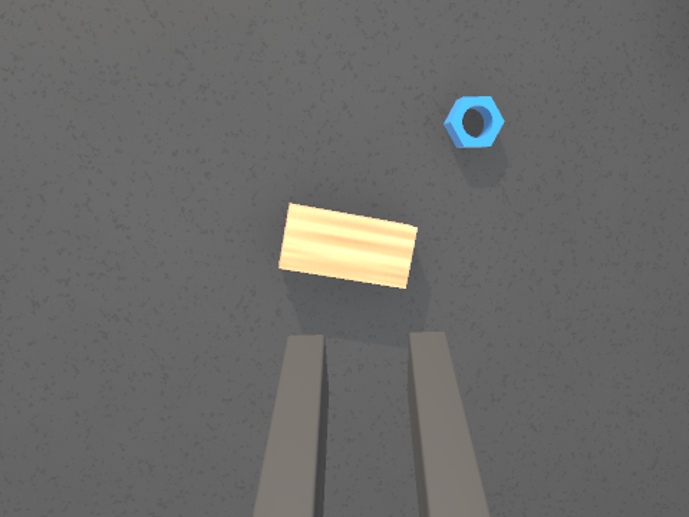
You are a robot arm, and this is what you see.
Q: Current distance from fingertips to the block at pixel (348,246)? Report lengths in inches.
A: 4.2 inches
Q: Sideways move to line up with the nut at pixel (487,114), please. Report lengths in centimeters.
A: Right 5.0 centimeters
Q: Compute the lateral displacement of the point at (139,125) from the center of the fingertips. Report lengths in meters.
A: Left 0.083 meters
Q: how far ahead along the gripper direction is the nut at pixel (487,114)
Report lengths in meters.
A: 0.140 meters
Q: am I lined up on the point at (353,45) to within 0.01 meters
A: Nope
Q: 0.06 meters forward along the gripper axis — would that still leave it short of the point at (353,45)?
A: Yep
